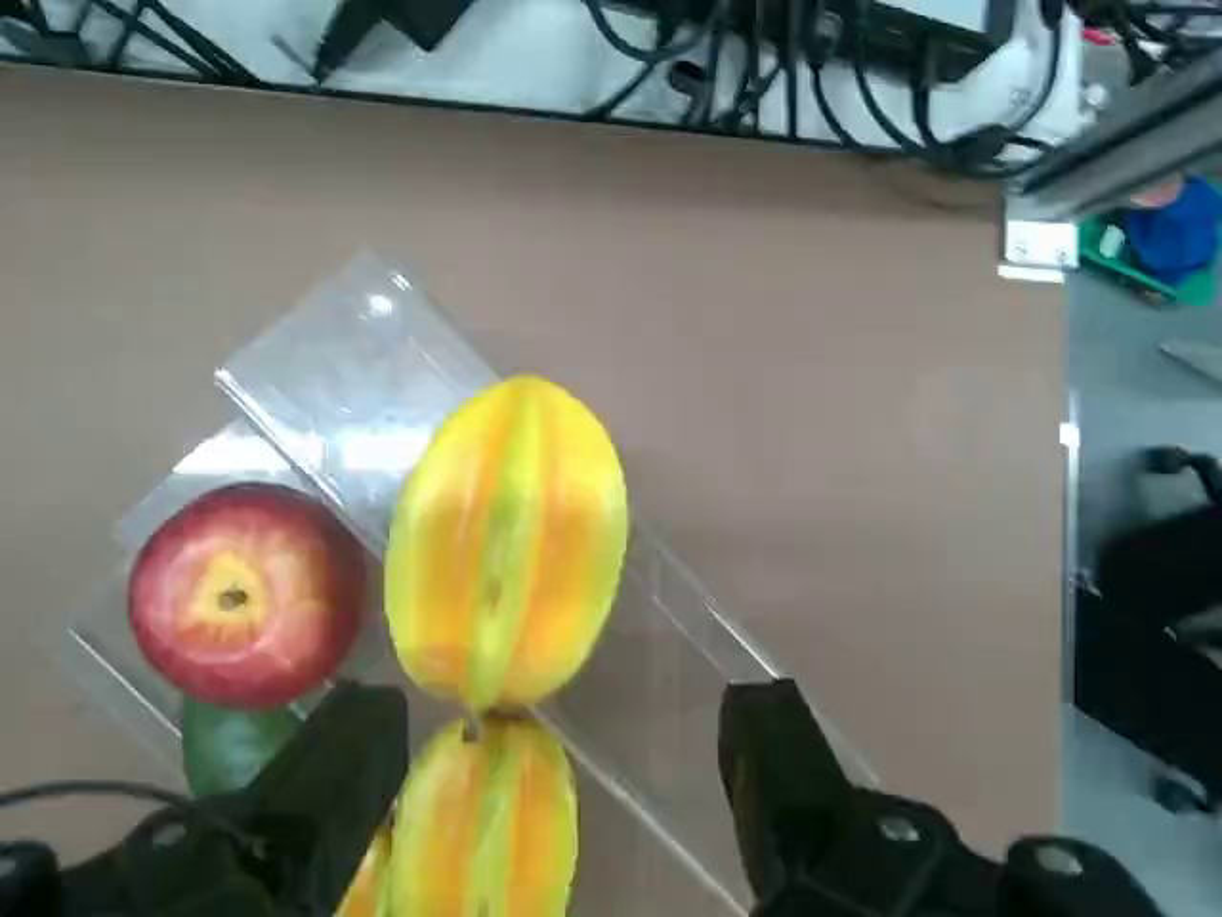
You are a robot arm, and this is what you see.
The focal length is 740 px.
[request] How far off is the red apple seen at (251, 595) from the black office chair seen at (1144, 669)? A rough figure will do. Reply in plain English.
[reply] About 1.47 m, straight-line.
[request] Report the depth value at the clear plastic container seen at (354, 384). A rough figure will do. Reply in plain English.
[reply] 0.27 m from the camera.
